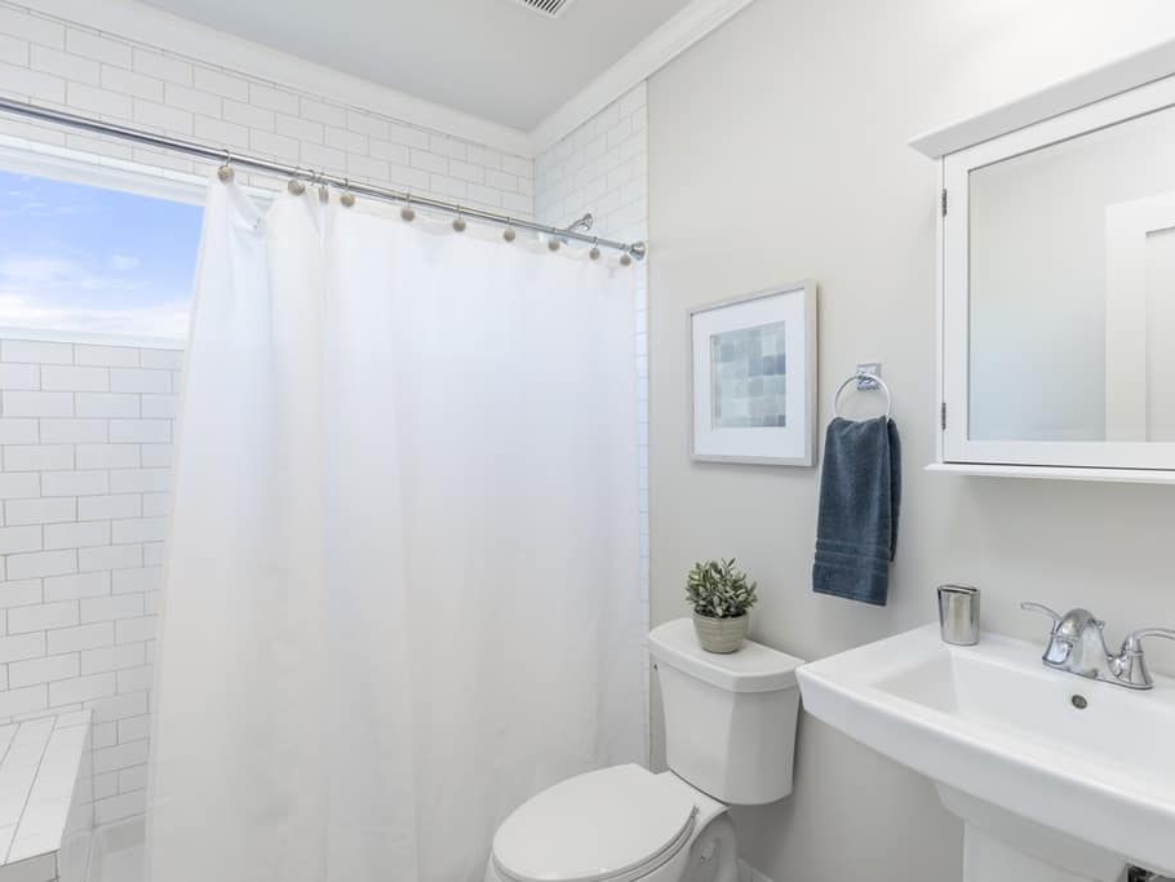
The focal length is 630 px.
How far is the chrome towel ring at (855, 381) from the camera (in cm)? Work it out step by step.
Endpoints: (833, 400), (893, 400)
Real size ≈ 14.5 cm
Apparent size = 893 - 833 = 60 px
Distance = focal length * real size / apparent size = 630 * 14.5 / 60 = 152.2 cm
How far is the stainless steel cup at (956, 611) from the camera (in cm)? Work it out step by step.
Endpoints: (959, 584), (959, 646)
Real size ≈ 12.6 cm
Apparent size = 646 - 584 = 62 px
Distance = focal length * real size / apparent size = 630 * 12.6 / 62 = 128.0 cm
